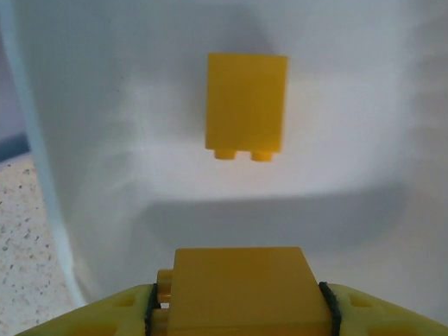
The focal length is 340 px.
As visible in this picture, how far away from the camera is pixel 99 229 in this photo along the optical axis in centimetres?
13.4

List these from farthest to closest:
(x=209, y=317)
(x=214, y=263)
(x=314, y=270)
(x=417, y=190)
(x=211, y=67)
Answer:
(x=314, y=270), (x=417, y=190), (x=211, y=67), (x=214, y=263), (x=209, y=317)

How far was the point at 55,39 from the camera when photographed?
0.12 m

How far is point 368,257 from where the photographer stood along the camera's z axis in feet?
0.58

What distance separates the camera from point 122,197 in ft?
0.51

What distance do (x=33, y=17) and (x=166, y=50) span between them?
63 millimetres

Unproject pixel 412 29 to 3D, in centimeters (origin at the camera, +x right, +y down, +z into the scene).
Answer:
(8.4, -6.2, 14.8)

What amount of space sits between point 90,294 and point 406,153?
0.15 meters

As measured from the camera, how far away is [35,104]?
11.2 centimetres

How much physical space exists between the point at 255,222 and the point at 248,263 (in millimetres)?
81

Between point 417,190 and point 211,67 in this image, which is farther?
point 417,190

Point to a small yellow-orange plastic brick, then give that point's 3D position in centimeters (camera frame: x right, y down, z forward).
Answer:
[241,290], at (0.4, 3.1, 8.4)

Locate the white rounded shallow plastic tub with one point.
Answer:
(56, 148)

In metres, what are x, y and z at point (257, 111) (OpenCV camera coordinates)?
(0.014, -0.023, 0.136)

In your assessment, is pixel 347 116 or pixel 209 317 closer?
pixel 209 317

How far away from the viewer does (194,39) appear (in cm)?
16.3

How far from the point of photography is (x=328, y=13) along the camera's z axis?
0.15m

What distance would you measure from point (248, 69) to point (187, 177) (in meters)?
0.07

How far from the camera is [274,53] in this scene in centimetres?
16.1
